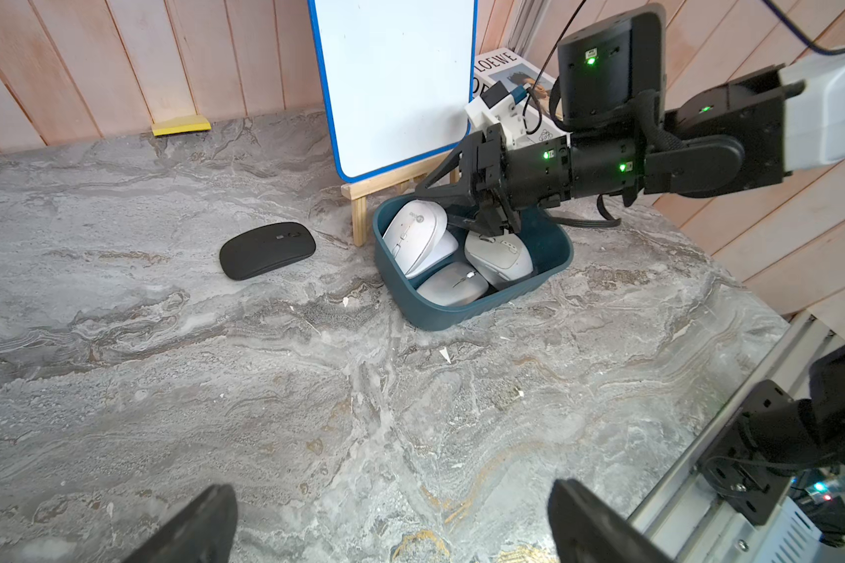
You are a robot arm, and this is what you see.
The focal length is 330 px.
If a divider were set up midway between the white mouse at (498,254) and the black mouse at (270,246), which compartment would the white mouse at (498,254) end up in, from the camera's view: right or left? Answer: right
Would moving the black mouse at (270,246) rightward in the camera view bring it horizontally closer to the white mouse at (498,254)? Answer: yes
